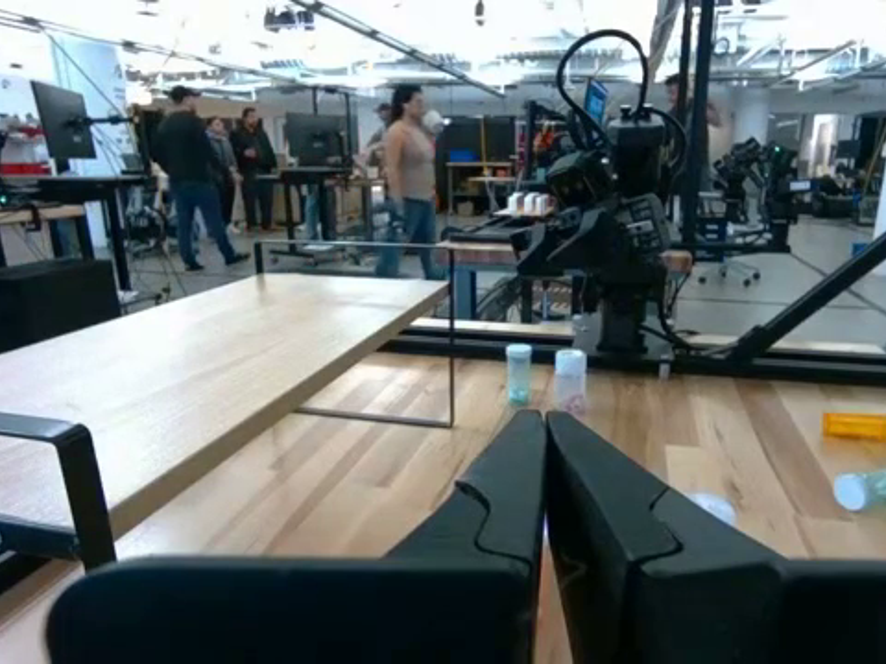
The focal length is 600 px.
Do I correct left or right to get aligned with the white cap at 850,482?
right
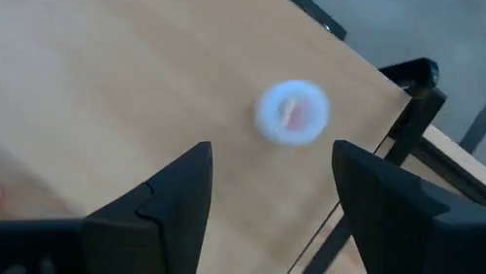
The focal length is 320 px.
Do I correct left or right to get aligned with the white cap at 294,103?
right
